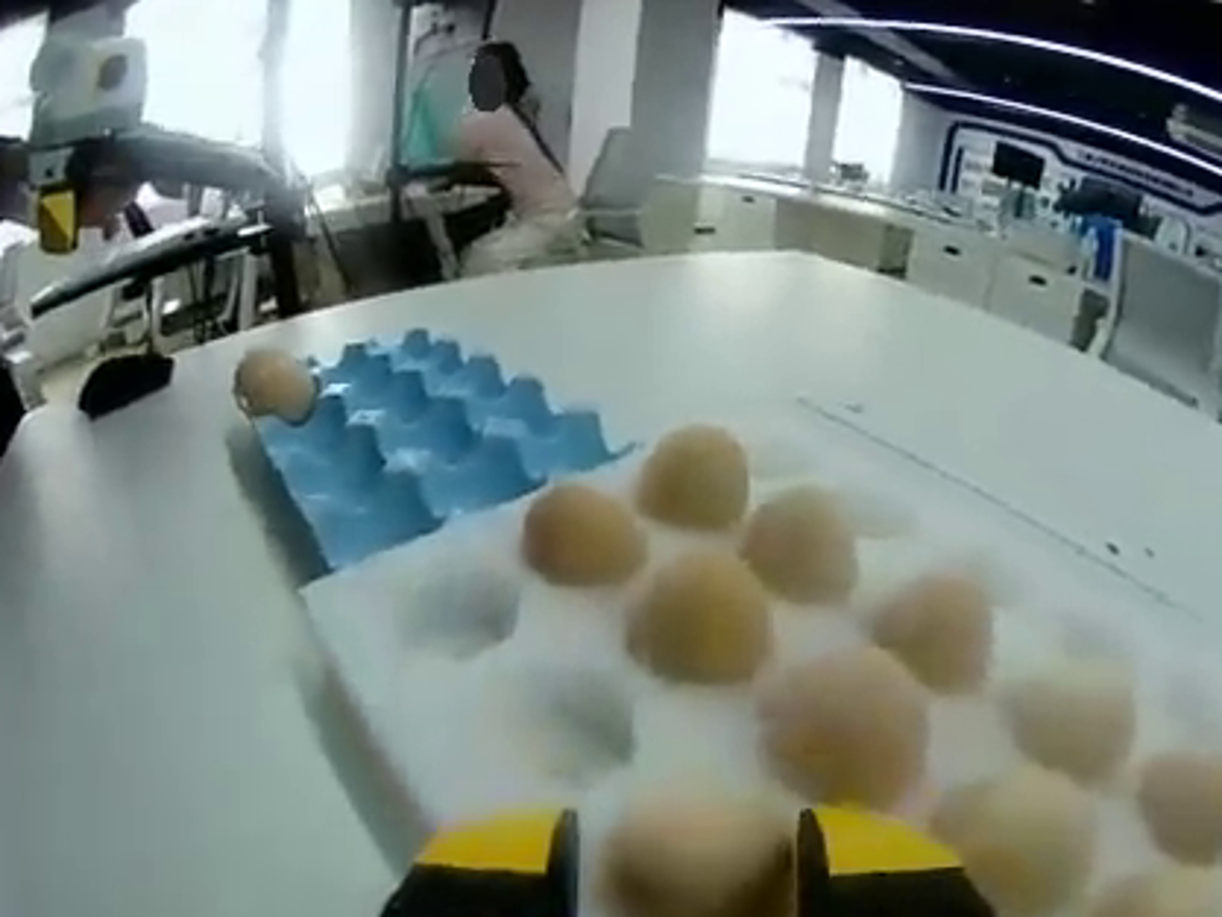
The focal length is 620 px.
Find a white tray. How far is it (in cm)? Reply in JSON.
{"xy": [496, 692], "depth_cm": 15.1}
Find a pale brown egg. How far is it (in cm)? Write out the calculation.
Location: (581, 540)
Edge pixels: (523, 533), (643, 533)
Apparent span = 643 - 523 = 120 px
Actual span: about 3.9 cm
Depth = focal length * actual span / apparent span = 620 * 3.9 / 120 = 20.1 cm
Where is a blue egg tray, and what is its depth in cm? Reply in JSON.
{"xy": [420, 432], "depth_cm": 27.0}
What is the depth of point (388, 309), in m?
0.54
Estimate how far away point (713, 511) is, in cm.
21.3
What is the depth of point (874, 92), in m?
5.49
